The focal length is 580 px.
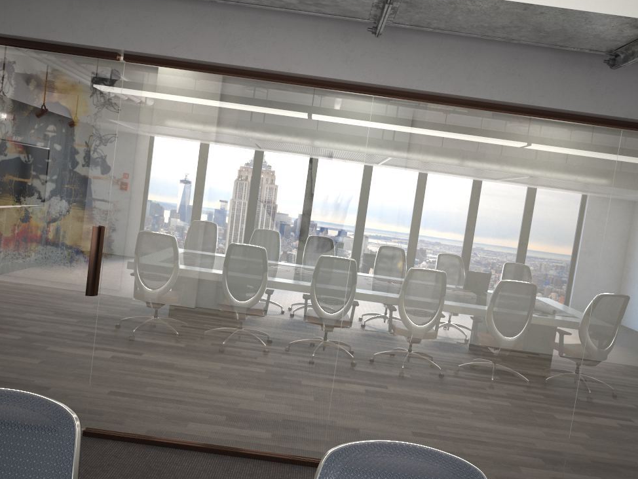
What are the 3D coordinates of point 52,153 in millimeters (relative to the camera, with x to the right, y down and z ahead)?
(-1668, -542, 3625)

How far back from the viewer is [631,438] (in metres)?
3.75

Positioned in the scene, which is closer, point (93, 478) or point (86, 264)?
point (93, 478)

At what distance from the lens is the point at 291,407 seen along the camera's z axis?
3.74m

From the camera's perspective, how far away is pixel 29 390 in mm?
3728

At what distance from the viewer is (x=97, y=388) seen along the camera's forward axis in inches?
147

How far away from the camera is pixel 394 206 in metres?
3.65

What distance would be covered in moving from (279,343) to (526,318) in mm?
1577

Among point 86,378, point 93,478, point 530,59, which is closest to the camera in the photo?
point 93,478

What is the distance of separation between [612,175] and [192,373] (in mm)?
2927

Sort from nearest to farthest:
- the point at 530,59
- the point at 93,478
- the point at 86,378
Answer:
the point at 93,478, the point at 530,59, the point at 86,378

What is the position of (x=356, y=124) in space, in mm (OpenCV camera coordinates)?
(234, -716, 3613)

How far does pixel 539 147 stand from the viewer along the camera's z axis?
143 inches

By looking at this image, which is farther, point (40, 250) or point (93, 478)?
point (40, 250)

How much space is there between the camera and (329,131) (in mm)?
3615

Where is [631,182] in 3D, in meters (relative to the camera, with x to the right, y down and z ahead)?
(1.94, -0.35, 3.64)

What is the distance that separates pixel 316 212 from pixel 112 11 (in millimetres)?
1708

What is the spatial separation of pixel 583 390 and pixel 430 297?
1158 mm

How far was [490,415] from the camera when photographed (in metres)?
3.74

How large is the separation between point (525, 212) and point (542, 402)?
4.00 feet

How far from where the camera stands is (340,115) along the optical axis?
3.61 meters

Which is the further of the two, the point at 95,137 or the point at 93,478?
the point at 95,137

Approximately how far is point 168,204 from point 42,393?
148 centimetres
